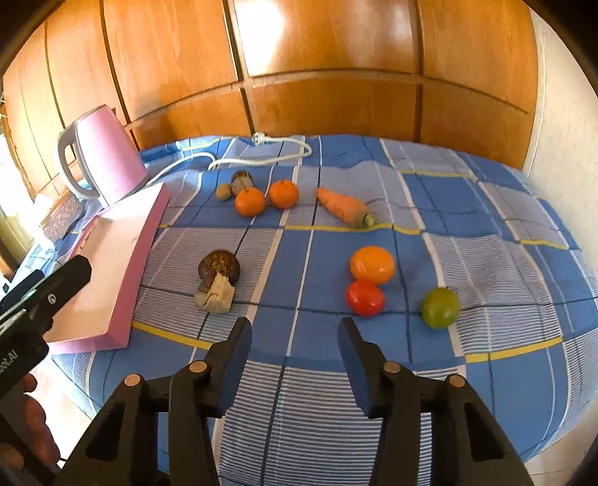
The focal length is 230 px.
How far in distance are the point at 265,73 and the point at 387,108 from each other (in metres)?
0.273

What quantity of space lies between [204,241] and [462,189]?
0.391 metres

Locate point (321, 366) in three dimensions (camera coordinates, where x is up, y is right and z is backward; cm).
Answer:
(-7.5, 2.0, -15.1)

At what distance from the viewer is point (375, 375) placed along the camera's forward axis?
0.232 feet

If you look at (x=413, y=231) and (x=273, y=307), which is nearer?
(x=273, y=307)

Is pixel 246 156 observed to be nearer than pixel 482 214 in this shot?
No

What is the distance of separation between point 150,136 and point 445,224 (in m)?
0.721

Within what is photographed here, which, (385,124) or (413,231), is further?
(385,124)

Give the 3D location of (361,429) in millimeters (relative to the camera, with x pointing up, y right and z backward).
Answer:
(-109, 44, -115)

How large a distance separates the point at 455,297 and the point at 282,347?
140 millimetres

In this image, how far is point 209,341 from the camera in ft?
0.571

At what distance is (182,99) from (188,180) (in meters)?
0.272

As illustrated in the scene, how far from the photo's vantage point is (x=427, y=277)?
0.191 metres

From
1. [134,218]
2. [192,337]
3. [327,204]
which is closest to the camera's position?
[192,337]

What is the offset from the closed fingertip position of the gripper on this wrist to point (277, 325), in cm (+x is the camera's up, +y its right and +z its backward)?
(-1.5, -1.4, -5.0)

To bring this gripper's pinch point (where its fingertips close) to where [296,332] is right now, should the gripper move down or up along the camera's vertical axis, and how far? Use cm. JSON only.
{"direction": "down", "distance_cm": 1.9}

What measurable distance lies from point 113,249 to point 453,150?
0.705 m

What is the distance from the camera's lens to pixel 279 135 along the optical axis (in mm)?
482

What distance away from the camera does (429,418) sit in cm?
11.1

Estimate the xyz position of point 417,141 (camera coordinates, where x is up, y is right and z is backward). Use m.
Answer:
(0.281, 0.291, -0.433)

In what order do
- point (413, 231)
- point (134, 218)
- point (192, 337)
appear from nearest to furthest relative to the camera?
point (192, 337) < point (413, 231) < point (134, 218)

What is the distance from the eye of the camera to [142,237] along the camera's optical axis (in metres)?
0.245

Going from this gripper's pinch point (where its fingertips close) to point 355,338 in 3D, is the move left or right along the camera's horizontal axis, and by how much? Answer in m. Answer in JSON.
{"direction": "right", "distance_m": 0.026}

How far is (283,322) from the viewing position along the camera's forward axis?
180 mm

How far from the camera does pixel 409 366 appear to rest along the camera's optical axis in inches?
5.48

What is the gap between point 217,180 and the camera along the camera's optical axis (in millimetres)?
359

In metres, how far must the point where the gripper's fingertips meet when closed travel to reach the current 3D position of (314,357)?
0.046
